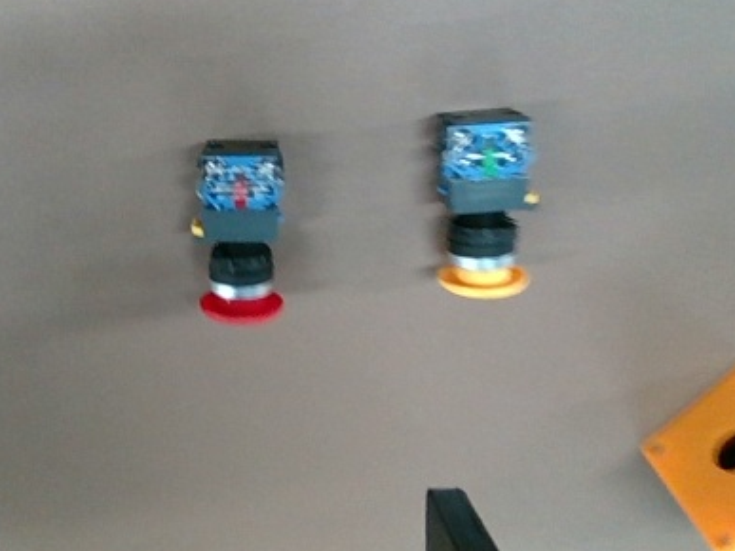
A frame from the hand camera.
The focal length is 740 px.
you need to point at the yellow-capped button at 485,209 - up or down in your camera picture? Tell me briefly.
Needs to go up.
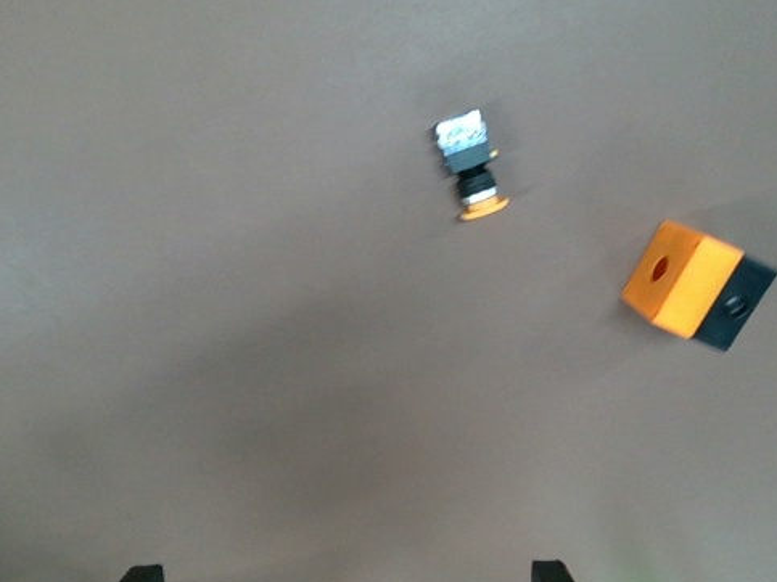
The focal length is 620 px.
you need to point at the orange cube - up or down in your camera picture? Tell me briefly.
Needs to go up.
